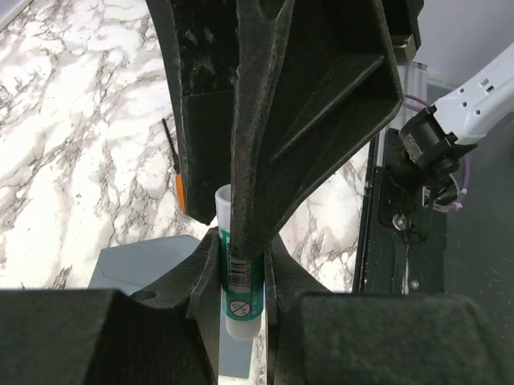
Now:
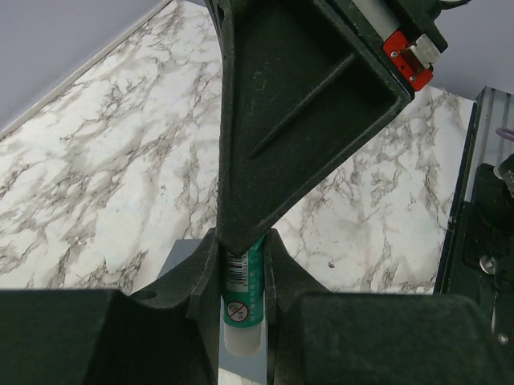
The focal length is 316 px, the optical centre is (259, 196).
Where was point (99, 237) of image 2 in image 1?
[12, 261]
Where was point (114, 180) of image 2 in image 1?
[19, 196]
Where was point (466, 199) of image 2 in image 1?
[378, 164]
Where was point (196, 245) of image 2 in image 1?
[124, 251]
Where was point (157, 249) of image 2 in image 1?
[81, 262]
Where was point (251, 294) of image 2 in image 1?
moved
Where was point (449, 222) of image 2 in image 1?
[365, 188]
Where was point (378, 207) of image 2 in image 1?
hidden
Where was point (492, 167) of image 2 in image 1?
[397, 130]
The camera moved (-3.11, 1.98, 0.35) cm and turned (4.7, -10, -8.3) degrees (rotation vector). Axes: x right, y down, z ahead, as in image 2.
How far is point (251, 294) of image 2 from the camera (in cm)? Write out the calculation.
In image 1: it moved, so can't triangulate
Depth by eye ≈ 12.7 cm
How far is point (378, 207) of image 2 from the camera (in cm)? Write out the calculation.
In image 1: hidden, so can't triangulate
Depth by eye ≈ 49.4 cm
